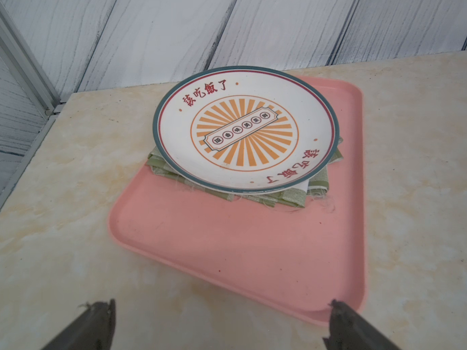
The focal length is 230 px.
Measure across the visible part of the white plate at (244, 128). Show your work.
Physical size ≈ 19.1 cm
Edge pixels: (153, 130), (338, 130)
Apparent size = 338 - 153 = 185 px
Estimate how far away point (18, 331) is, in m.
0.171
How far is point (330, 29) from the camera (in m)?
0.359
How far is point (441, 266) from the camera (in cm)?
17.5
